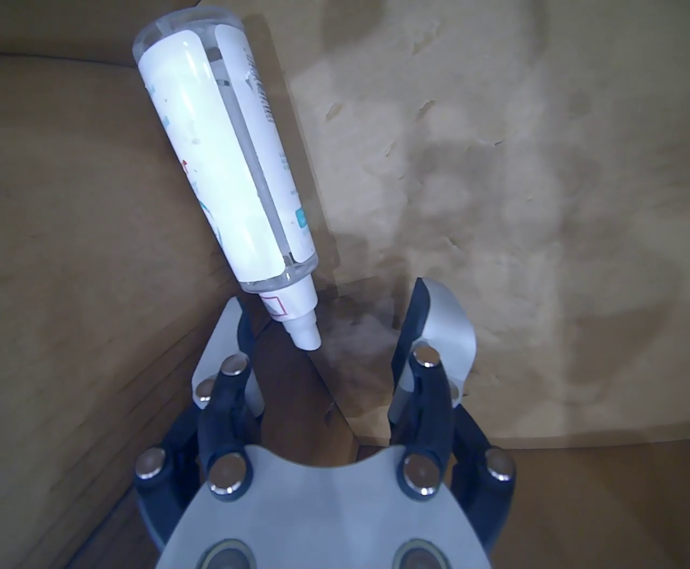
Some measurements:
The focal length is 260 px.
**Ranking the spot at pixel column 492, row 197 and the spot at pixel column 573, row 432 by distance from the camera, which comes out farther?**
spot at pixel column 573, row 432

**Who's closer to the camera, the spot at pixel column 442, row 216 or the spot at pixel column 94, row 278?**
spot at pixel column 94, row 278

**The spot at pixel column 139, row 186 — depth (m)? Digits only.**
0.099

